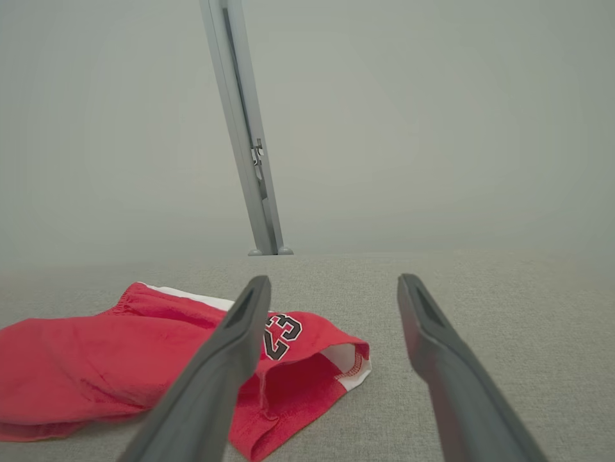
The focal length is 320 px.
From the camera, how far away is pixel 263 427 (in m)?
0.21

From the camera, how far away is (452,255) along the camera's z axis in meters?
0.43

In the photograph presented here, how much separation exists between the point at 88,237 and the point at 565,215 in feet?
3.84

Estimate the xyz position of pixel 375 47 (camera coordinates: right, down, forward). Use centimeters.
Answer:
(12.6, -33.7, 59.6)

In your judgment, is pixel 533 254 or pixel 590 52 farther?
pixel 590 52

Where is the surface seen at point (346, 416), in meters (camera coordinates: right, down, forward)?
(0.028, 0.135, 0.218)

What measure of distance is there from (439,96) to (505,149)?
0.17m

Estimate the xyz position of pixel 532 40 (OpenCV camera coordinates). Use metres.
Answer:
(0.390, -0.331, 0.532)

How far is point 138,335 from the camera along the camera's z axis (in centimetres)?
26.6

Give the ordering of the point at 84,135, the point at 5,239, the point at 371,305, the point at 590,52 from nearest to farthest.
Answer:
the point at 371,305 < the point at 590,52 < the point at 84,135 < the point at 5,239

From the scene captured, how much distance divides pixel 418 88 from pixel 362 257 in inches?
14.57

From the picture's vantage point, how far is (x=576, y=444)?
0.580 feet

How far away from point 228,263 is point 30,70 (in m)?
0.68

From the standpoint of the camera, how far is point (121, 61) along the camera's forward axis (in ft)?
2.27

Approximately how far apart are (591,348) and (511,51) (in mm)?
527

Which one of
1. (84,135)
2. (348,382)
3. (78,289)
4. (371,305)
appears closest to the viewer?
(348,382)

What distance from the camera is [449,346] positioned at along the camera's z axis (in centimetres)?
7.1

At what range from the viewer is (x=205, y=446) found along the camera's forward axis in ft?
0.19

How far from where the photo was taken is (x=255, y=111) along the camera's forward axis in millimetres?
691

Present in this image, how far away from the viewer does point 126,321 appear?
0.28 metres

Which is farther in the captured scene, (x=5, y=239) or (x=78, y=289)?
(x=5, y=239)

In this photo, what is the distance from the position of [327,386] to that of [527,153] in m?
0.62

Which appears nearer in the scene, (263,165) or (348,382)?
(348,382)
